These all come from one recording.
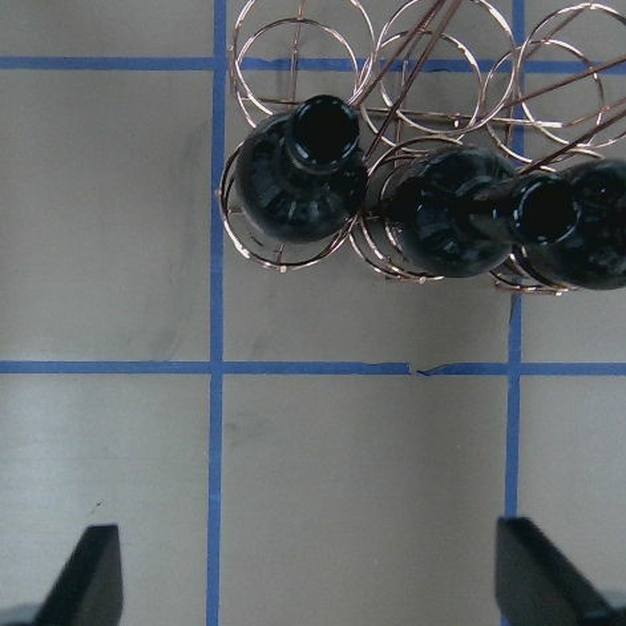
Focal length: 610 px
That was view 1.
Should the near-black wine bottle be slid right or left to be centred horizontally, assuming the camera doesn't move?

left

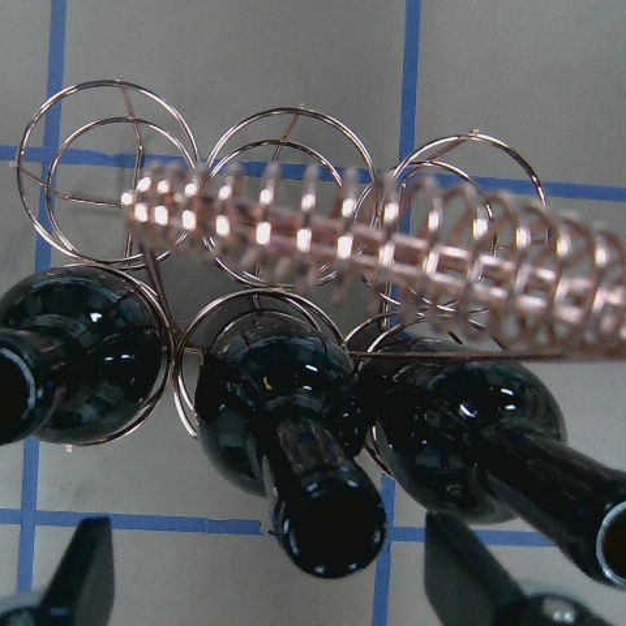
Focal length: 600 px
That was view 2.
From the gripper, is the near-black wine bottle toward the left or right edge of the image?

left

